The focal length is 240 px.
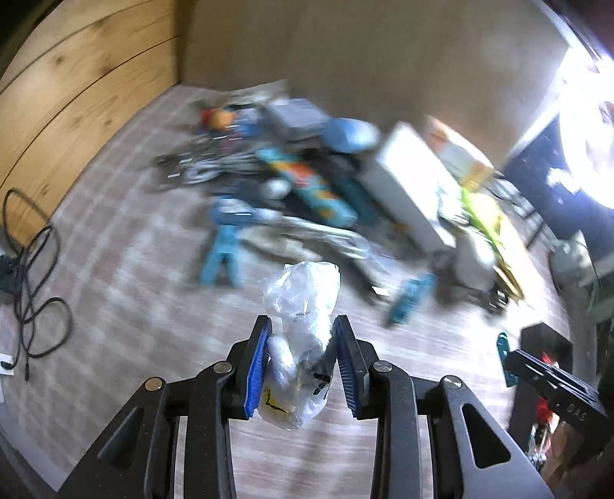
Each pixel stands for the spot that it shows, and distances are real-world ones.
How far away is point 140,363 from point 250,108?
0.920 ft

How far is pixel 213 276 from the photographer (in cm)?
17.3

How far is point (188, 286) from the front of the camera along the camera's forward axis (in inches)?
6.53

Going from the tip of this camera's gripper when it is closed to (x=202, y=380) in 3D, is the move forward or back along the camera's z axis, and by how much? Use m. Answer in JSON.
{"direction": "back", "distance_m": 0.064}

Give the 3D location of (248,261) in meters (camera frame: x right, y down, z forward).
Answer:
(-0.044, 0.000, 0.186)

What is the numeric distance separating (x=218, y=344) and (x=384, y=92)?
33.9 cm

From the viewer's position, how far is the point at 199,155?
197 mm

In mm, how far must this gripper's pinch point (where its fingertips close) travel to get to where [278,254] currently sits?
74

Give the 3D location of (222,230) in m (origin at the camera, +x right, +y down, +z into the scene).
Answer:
(-0.064, -0.024, 0.178)

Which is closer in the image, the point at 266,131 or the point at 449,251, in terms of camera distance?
the point at 449,251

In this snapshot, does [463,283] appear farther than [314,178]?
Yes

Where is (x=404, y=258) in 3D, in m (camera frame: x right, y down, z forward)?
(0.103, -0.002, 0.226)

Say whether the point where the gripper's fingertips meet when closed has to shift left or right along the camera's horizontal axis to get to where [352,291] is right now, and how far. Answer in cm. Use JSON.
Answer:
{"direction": "right", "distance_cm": 4.2}

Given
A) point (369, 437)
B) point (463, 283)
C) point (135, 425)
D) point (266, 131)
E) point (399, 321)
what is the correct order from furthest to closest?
point (266, 131), point (463, 283), point (399, 321), point (369, 437), point (135, 425)

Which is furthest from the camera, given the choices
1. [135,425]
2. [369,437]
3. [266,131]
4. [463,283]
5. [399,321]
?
[266,131]

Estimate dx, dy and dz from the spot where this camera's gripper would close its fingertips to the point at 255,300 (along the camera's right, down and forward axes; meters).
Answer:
(-0.036, -0.005, 0.045)

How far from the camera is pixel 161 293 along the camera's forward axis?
0.518 feet

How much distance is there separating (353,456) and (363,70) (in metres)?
0.415

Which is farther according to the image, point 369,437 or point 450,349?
point 450,349

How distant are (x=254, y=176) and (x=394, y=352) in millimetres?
198

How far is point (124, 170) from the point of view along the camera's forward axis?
188mm

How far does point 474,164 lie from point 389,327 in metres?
0.242

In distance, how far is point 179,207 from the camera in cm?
18.9

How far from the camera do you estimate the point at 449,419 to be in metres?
0.048

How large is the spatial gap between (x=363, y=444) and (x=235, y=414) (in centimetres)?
15.1

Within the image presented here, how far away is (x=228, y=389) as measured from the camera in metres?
0.068

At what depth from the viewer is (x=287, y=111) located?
242 millimetres
